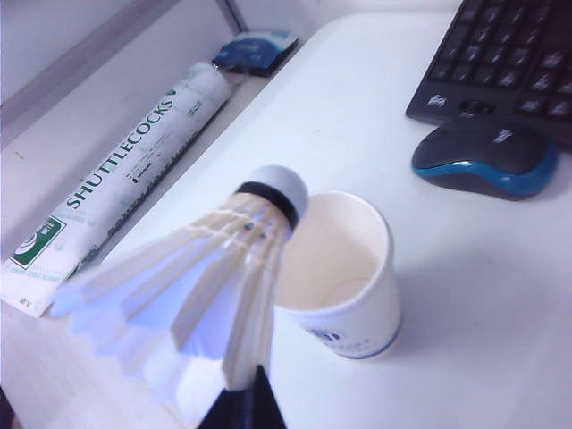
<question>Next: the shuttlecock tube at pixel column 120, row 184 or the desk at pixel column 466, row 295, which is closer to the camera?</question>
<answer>The desk.</answer>
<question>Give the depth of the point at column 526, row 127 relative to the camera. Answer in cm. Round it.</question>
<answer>28 cm.</answer>
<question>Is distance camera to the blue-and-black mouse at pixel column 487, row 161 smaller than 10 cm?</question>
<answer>No.</answer>
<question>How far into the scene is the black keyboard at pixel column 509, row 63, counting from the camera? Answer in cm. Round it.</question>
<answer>31 cm.</answer>
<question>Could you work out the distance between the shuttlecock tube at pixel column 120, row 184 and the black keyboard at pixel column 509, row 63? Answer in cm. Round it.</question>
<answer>43 cm.</answer>
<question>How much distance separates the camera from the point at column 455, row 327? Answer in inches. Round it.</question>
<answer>10 in.</answer>
